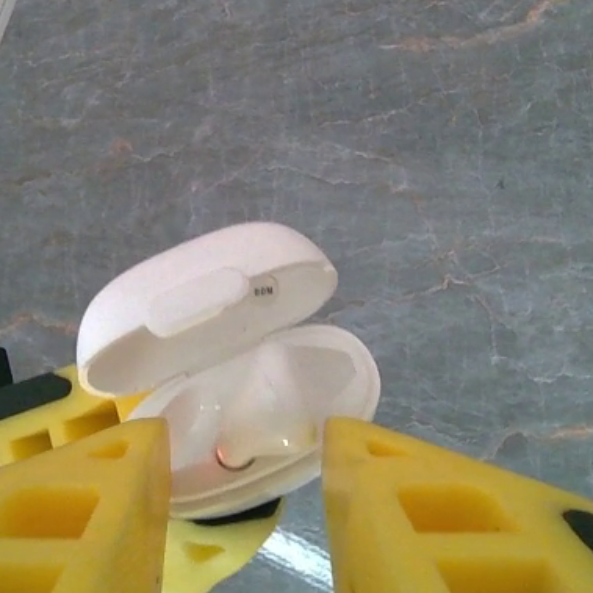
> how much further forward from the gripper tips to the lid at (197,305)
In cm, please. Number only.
1.0
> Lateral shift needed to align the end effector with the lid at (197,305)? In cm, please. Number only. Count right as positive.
-0.7
